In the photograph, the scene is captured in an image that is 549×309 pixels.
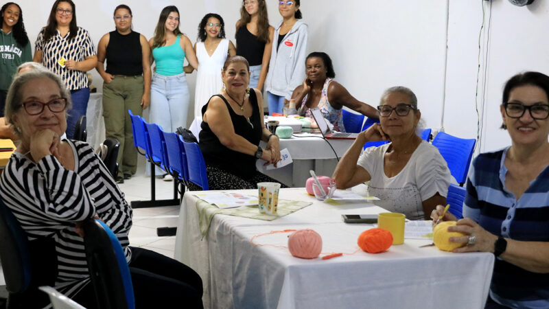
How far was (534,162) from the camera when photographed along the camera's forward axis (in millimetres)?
1820

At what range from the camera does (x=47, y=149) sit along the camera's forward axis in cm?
178

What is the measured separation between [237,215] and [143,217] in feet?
9.85

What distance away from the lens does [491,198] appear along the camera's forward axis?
1.86 m

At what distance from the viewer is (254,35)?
23.0 ft

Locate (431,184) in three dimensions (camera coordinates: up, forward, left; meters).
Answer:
(-0.12, 2.50, -0.66)

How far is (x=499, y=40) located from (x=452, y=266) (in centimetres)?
303

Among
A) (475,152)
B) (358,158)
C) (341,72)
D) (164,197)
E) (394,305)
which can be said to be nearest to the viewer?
(394,305)

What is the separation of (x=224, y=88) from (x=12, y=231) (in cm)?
252

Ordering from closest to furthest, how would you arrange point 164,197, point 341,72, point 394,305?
point 394,305, point 164,197, point 341,72

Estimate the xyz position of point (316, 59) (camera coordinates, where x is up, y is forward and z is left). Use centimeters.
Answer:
(82, 518, -36)

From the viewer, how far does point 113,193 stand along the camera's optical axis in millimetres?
1981

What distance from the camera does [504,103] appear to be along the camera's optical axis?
1866 mm

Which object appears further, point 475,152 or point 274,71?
point 274,71

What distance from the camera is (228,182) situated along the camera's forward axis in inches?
143

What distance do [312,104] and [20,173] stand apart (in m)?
3.65

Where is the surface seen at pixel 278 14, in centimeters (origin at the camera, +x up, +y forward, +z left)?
(197, 845, -6)

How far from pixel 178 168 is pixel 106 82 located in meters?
3.21

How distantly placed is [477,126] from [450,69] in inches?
24.0

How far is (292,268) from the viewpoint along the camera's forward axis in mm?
1604

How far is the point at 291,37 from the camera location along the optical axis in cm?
681

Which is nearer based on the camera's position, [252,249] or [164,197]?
[252,249]
